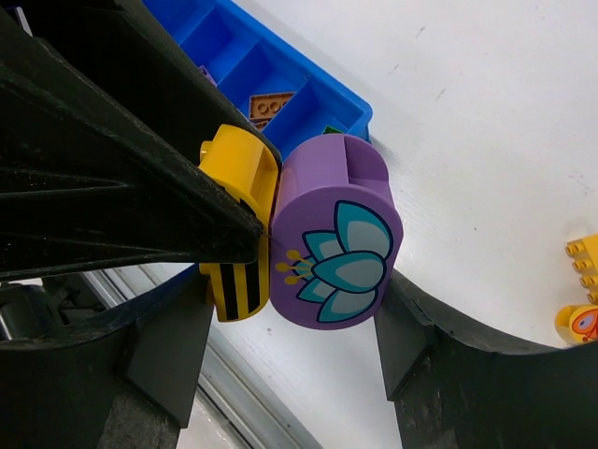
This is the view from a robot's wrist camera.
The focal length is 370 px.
Question: Determine if the end effector, advanced 600mm along its pointing direction, would still be short of the blue tray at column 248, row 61.
Answer: no

Question: quick check: the blue tray left or right of the tool tip
Answer: left

Question: The purple lego at column 337, row 226, relative to the gripper: left side or right side?
Answer: right

